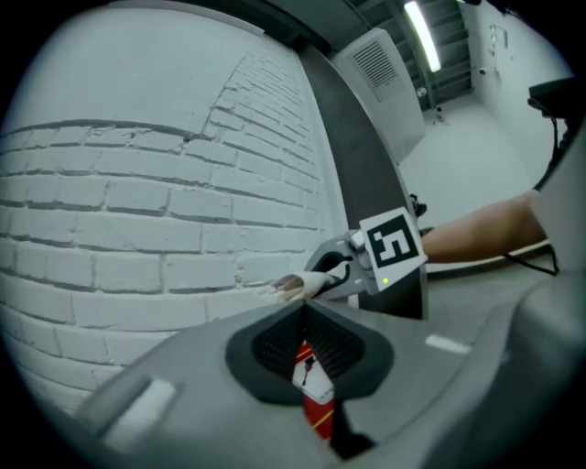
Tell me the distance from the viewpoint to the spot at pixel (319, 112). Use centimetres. It's 58.0 centimetres away.
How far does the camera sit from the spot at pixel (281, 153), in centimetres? 38.1 centimetres.
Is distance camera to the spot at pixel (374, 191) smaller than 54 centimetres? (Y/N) Y
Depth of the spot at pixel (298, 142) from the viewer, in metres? I'd estimate 0.452 metres.
